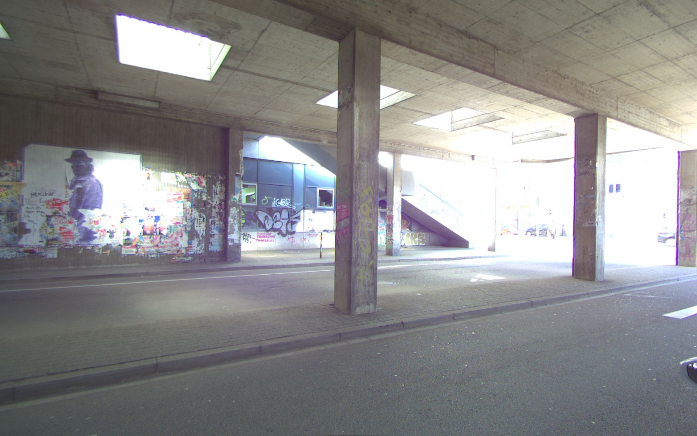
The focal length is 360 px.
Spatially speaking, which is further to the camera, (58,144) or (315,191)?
(315,191)

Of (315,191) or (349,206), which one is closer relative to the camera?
(349,206)

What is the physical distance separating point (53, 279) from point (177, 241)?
3.37 meters

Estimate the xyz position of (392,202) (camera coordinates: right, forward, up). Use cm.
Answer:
(186, 1595, 76)

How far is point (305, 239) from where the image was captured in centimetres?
1771

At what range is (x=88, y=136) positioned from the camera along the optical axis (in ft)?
33.9

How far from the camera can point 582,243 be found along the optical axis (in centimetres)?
910

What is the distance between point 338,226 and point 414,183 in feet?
46.0

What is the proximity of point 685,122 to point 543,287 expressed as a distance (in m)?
9.36

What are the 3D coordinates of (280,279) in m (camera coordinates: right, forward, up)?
(-1.76, 8.84, -1.40)

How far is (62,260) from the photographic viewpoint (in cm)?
1009

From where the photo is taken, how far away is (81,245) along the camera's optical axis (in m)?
10.3

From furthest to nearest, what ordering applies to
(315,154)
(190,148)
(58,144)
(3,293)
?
1. (315,154)
2. (190,148)
3. (58,144)
4. (3,293)

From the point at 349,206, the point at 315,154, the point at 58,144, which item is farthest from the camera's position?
the point at 315,154

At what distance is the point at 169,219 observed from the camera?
11460 millimetres

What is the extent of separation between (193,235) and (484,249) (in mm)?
14245

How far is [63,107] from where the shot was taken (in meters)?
10.0

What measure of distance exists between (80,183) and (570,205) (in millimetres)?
13651

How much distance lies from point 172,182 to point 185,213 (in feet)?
3.40

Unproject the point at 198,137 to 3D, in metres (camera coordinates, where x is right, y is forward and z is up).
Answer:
(-5.08, 11.89, 2.65)

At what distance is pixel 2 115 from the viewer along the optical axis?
30.8ft

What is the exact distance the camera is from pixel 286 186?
17.2 m
